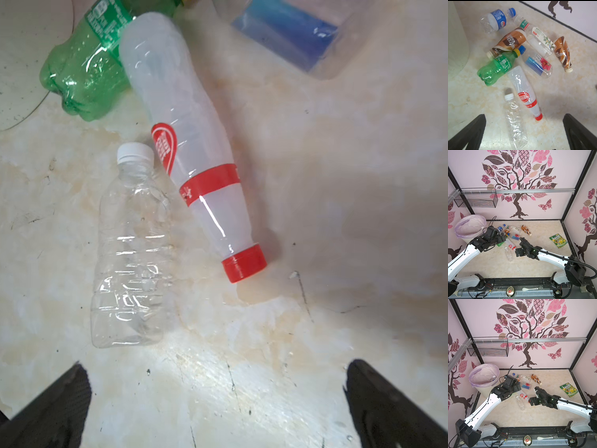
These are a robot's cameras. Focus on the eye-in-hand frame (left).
<question>how far till the fingertips are even with the red cap at x=244, y=263
Tell me briefly.</question>
<answer>The red cap at x=244, y=263: 0.09 m.</answer>
<question>how far till the fingertips are even with the white cap at x=135, y=154
Tell me briefly.</question>
<answer>The white cap at x=135, y=154: 0.17 m.</answer>
<question>The red cap at x=244, y=263, relative to the gripper: left side or right side? Answer in a sentence.</question>
<answer>Pretty sure it's right.</answer>
<question>so is the white cap at x=135, y=154 left of the tool tip or what
Reply YES or NO.</question>
<answer>YES</answer>
<question>As the gripper's camera sees it, which way, up or down, to aim at the white cap at x=135, y=154? Answer in a sentence.</question>
<answer>Go up to aim at the white cap at x=135, y=154.</answer>
